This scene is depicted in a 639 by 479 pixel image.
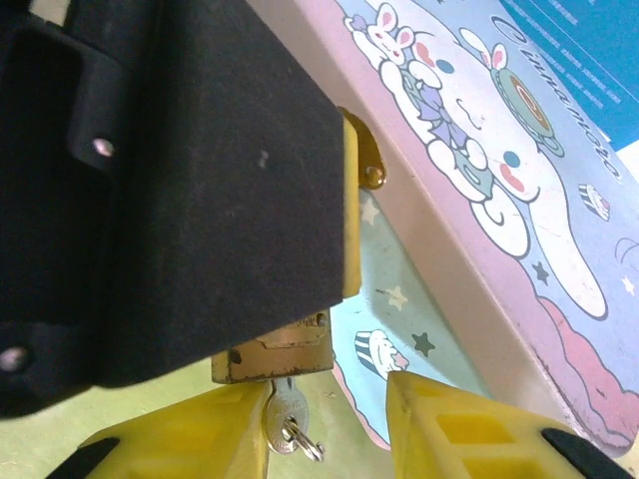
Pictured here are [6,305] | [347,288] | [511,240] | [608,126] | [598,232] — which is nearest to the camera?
[6,305]

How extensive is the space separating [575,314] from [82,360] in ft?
0.322

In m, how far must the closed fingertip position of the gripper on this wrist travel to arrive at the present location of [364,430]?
0.062

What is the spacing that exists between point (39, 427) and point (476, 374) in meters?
0.114

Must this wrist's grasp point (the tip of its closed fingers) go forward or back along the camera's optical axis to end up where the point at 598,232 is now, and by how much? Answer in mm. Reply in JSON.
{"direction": "forward", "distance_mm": 23}

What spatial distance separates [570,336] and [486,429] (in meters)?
0.033

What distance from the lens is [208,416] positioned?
71 millimetres

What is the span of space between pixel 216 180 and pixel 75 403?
0.099 meters

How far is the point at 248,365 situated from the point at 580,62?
0.842 feet

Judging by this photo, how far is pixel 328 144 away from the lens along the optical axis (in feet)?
0.223

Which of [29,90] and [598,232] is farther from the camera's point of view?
[598,232]

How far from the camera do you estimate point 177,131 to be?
4.7 cm

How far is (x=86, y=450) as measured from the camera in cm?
6.1

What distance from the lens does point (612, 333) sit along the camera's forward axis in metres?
0.094

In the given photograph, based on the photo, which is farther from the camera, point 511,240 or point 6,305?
point 511,240

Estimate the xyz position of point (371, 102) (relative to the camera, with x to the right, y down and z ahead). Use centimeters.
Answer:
(1.1, -3.0, 8.5)

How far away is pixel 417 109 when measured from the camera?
0.093 m

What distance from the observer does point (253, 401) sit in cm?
7.6

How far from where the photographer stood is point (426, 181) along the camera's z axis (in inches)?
3.24

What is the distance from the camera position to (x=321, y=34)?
3.41 inches

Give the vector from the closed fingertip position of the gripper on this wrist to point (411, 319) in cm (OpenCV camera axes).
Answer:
(2.0, -1.7, 0.3)

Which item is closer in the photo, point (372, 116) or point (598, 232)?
point (372, 116)

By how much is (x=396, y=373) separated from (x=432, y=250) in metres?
0.029

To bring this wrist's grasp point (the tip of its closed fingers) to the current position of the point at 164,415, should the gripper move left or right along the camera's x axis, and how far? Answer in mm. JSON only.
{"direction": "left", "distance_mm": 31}

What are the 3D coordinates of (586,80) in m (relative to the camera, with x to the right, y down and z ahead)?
(0.158, -0.096, 0.230)

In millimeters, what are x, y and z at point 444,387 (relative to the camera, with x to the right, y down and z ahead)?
(25, 30, 80)

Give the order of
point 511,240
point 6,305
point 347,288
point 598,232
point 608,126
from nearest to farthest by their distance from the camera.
1. point 6,305
2. point 347,288
3. point 511,240
4. point 598,232
5. point 608,126
